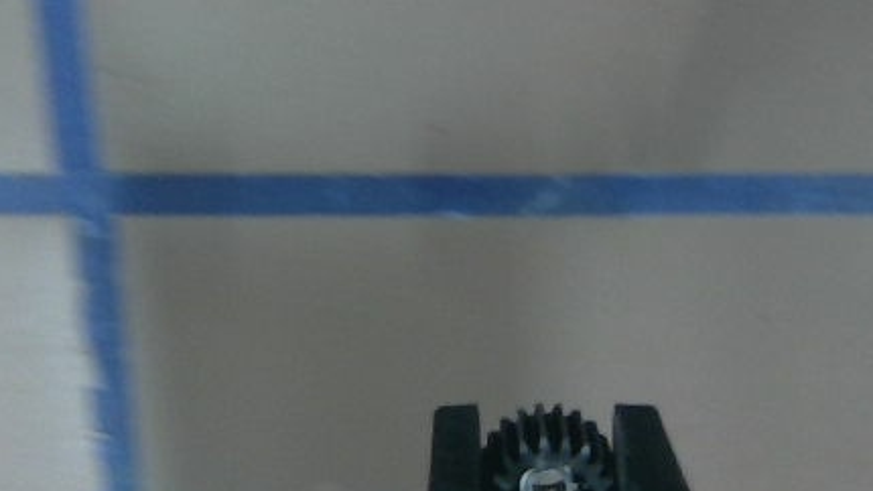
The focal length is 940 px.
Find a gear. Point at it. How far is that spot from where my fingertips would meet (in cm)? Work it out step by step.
Where the fingertips would meet: at (545, 464), depth ≈ 16.0 cm
Gear: at (551, 473), depth ≈ 13.6 cm
Forward = object depth - fingertip depth = 13.6 - 16.0 = -2.4 cm
Right of the fingertips ≈ -0.1 cm
Down from the fingertips ≈ -0.7 cm
Straight-line distance = sqrt(forward^2 + right^2 + down^2) = sqrt((-2.4)^2 + (-0.1)^2 + (-0.7)^2) = 2.5 cm
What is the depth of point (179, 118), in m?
0.23
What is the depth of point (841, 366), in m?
0.25
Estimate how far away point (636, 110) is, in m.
0.23
